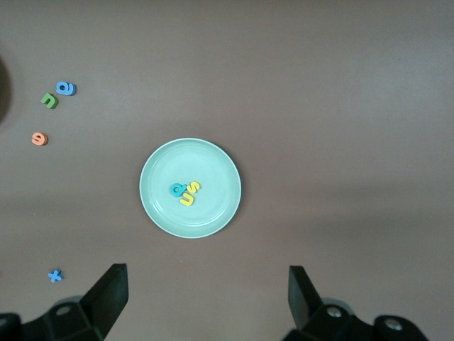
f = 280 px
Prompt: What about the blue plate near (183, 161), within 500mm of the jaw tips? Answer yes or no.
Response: Yes.

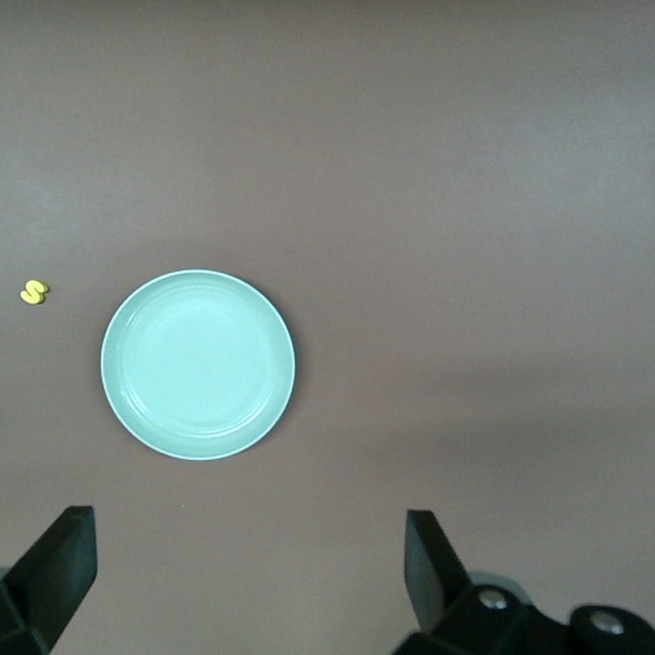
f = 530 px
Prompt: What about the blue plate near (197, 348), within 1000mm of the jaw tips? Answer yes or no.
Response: Yes.

